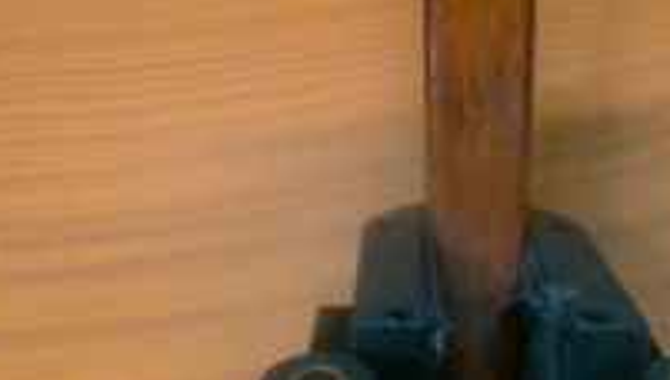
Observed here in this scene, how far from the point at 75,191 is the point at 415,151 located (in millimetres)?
72

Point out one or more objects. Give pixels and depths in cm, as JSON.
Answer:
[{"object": "dark wooden handle", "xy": [481, 51], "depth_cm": 7.5}]

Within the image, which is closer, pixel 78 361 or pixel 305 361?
pixel 305 361

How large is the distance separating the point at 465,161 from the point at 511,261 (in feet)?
0.041

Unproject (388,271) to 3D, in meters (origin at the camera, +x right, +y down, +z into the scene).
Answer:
(0.006, 0.009, 0.081)

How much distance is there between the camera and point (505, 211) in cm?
7.8

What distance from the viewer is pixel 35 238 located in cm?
15.2

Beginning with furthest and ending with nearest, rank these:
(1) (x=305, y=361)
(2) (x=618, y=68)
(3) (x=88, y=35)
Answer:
(3) (x=88, y=35)
(2) (x=618, y=68)
(1) (x=305, y=361)

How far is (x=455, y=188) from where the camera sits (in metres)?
0.079

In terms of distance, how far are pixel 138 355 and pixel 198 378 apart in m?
0.013

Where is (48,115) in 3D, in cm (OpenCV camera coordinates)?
(-6.3, -1.6, 16.7)

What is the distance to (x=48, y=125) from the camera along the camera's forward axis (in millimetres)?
165

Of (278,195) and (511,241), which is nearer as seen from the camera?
(511,241)

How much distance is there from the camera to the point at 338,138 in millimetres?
139

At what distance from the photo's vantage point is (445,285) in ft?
0.265

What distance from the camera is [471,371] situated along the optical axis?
80 millimetres

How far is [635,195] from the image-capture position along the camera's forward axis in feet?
0.380

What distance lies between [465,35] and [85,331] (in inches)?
3.83
